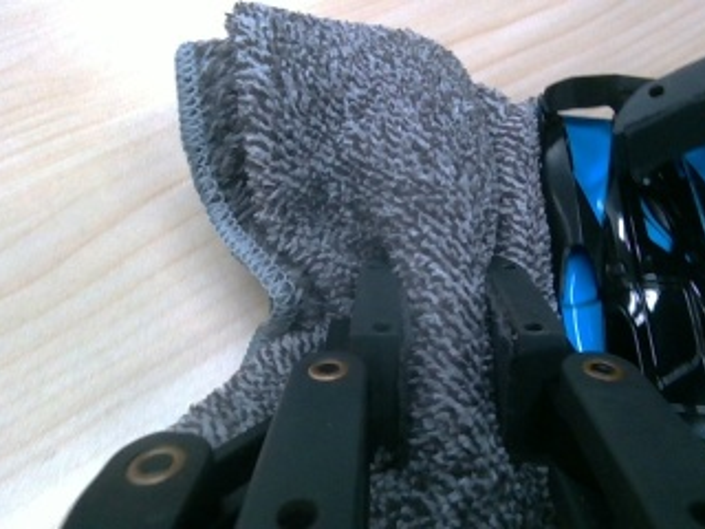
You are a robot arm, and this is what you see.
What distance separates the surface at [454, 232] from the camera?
8 cm
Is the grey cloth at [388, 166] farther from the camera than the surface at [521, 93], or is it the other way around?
the surface at [521, 93]
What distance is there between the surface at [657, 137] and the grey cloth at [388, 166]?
7 cm
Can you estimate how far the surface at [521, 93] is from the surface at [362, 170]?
11 cm
